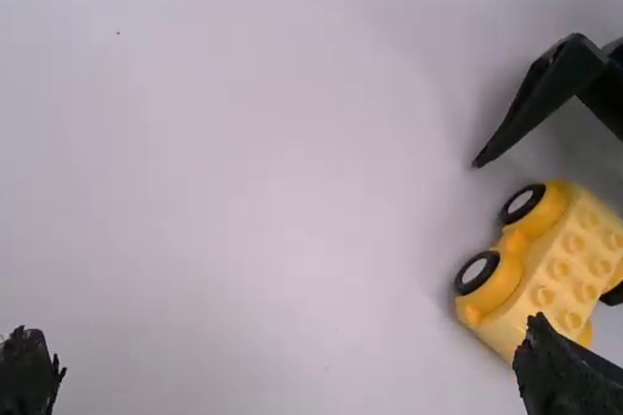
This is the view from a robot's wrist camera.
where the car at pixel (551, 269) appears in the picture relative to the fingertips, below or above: above
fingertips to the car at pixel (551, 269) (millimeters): 177
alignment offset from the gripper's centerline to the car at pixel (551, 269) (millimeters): right 127, down 59
